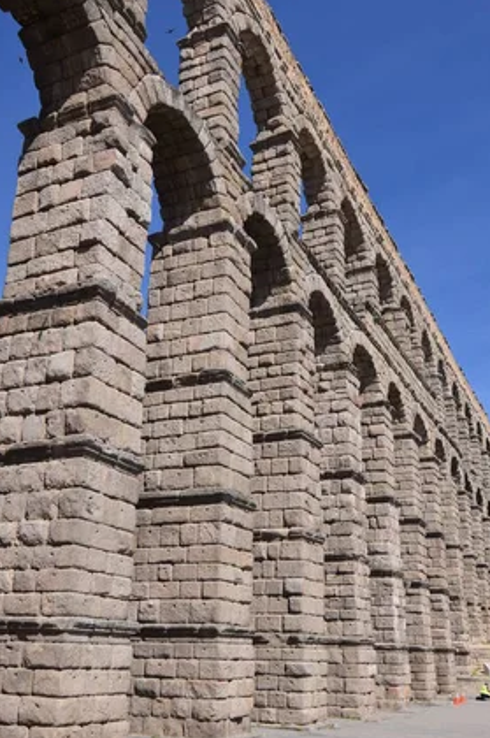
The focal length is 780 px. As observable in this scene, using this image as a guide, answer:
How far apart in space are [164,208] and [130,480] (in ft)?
19.0

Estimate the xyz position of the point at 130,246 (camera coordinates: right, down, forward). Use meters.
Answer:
(-1.45, -1.55, 9.96)

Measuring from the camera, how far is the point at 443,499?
92.5 feet

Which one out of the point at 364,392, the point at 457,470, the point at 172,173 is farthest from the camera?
the point at 457,470

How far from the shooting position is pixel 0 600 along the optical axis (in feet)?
27.2

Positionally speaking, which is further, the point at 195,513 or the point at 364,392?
the point at 364,392

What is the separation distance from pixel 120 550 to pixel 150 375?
4.19m

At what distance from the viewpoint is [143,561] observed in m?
11.4

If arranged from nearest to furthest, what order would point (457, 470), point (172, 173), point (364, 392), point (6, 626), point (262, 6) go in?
point (6, 626) → point (172, 173) → point (262, 6) → point (364, 392) → point (457, 470)

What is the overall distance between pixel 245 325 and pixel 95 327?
4.11m

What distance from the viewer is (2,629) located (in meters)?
8.07

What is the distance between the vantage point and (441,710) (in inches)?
781

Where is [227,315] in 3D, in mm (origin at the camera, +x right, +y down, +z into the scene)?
(-272, -831, 12144)

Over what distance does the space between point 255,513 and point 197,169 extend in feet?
20.5

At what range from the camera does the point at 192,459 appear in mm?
11623

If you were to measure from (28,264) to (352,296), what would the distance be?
45.4 ft

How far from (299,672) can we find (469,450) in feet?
92.8

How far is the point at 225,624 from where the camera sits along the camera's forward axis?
10.7 meters

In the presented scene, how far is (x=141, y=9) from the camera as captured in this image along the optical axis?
38.3 feet

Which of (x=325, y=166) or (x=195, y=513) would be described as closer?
(x=195, y=513)

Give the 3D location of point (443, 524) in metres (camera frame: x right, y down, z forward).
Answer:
(7.17, 5.61, 27.68)

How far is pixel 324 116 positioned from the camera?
805 inches

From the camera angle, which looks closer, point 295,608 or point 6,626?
point 6,626
